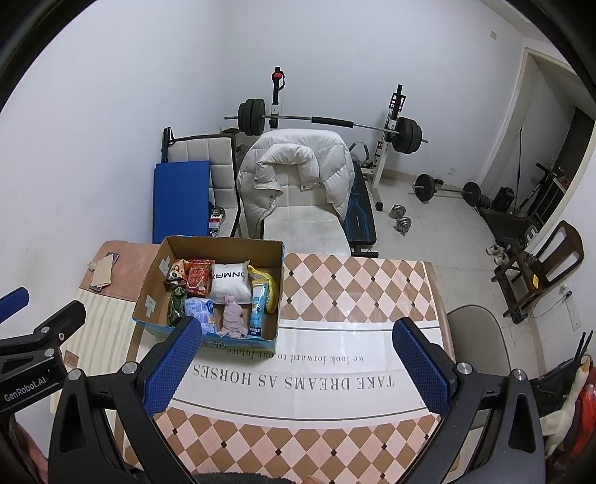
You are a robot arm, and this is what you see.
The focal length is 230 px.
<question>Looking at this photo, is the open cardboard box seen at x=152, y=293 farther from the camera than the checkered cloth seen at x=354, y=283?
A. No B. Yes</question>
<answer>A</answer>
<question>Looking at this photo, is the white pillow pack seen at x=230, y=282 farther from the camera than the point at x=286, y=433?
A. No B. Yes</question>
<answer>B</answer>
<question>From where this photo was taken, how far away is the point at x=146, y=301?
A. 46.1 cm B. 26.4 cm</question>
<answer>A</answer>
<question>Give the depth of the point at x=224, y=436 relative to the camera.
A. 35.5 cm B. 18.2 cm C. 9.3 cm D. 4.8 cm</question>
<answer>A</answer>
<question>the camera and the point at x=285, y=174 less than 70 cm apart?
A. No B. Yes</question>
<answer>A</answer>
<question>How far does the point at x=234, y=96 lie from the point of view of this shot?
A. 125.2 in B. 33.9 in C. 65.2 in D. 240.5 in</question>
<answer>C</answer>
